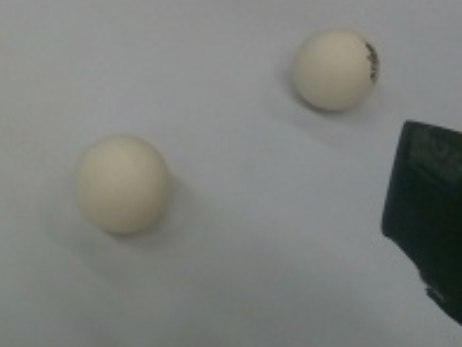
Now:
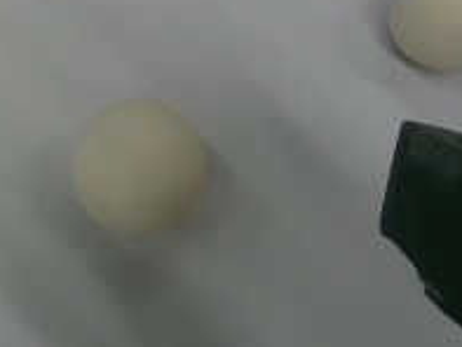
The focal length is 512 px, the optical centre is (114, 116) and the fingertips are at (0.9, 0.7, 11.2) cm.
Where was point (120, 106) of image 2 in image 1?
[106, 137]
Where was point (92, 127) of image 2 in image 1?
[86, 152]
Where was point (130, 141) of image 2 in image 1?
[114, 156]
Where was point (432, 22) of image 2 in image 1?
[317, 74]
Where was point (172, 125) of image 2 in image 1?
[147, 150]
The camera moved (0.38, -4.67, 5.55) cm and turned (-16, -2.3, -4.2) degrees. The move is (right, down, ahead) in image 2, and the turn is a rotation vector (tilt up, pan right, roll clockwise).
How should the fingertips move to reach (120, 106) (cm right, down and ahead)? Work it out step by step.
Same point in image 1: (106, 137)
Lens distortion: small
With the camera's turn undone = (106, 137) rotated by (16, 2.3, 4.2) degrees = (131, -8)
Parallax in y = -8 − 106 = -114 px
Pixels from centre = -8 − 116 = -124 px
Depth = (focal length × move down − pixels from centre × move ahead) ÷ parallax = (512 × (-4.67) − (-124) × 5.55) ÷ (-114) = (-2391.04 − (-688.2)) ÷ (-114) = -1702.84 ÷ (-114) = 14.9 cm
Right of the camera = (x − centre x) × depth ÷ focal length = (120 − 114) × 14.9 ÷ 512 = 0.2 cm
Down from the camera = (y − centre y) × depth ÷ focal length = (106 − 116) × 14.9 ÷ 512 = -0.3 cm
From the fingertips = (right, down, depth) − fingertips = (0.2, -0.3, 14.9) − (0.9, 0.7, 11.2) = (-0.7, -1.0, 3.7) cm
Between the fingers? no
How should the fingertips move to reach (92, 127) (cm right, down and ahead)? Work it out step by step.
Same point in image 1: (86, 152)
Lens distortion: small
With the camera's turn undone = (86, 152) rotated by (16, 2.3, 4.2) degrees = (109, 6)
Parallax in y = 6 − 127 = -121 px
Pixels from centre = 6 − 116 = -110 px
Depth = (focal length × move down − pixels from centre × move ahead) ÷ parallax = (512 × (-4.67) − (-110) × 5.55) ÷ (-121) = (-2391.04 − (-610.5)) ÷ (-121) = -1780.54 ÷ (-121) = 14.7 cm
Right of the camera = (x − centre x) × depth ÷ focal length = (92 − 114) × 14.7 ÷ 512 = -0.6 cm
Down from the camera = (y − centre y) × depth ÷ focal length = (127 − 116) × 14.7 ÷ 512 = 0.3 cm
From the fingertips = (right, down, depth) − fingertips = (-0.6, 0.3, 14.7) − (0.9, 0.7, 11.2) = (-1.5, -0.4, 3.5) cm
Between the fingers? no
